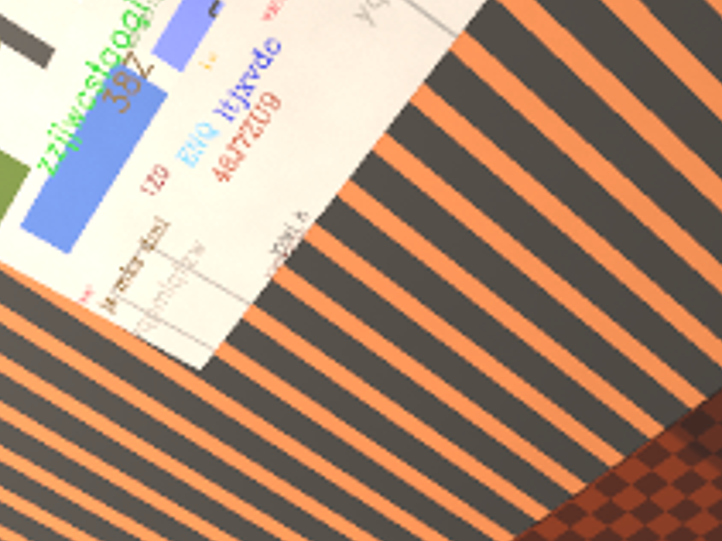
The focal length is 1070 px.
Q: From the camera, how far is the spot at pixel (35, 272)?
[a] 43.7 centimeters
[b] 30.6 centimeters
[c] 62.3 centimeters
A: b
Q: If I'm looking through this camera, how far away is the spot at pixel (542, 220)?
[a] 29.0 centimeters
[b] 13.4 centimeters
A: a
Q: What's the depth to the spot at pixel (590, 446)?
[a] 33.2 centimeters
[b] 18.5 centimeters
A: a
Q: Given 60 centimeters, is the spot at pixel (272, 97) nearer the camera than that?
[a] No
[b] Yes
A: b
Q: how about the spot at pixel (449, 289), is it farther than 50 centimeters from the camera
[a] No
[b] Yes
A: a
